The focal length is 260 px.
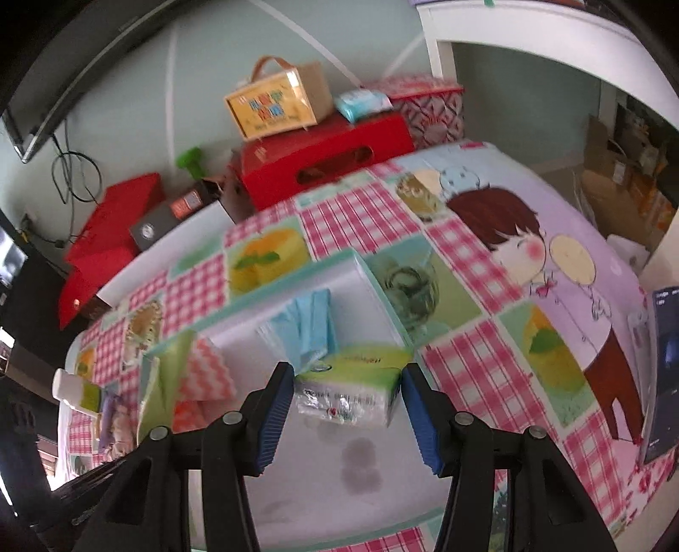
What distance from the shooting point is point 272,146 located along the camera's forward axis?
0.453 m

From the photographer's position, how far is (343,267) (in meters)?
0.257

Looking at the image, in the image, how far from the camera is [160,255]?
1.346 ft

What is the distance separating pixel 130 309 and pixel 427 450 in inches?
20.10

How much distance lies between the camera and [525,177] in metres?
0.269

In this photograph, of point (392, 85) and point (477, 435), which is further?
point (392, 85)

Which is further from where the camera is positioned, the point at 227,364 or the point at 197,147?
the point at 197,147

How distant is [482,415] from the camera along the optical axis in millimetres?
161

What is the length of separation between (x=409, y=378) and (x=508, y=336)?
135mm

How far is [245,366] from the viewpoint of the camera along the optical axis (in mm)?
238

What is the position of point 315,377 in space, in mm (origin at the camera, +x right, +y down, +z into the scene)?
(-13, 35, 113)

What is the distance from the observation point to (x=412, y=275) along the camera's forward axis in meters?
0.248

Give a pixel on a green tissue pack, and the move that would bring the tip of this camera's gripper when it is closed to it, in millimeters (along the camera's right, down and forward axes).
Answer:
(352,382), offset (3, -1, -23)

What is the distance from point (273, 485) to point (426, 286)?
224 mm

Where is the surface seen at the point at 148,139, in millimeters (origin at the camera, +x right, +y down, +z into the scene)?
(-524, -428, 447)

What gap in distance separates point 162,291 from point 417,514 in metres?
0.445

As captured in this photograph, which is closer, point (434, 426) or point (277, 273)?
point (434, 426)

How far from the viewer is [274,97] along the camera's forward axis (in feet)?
1.300
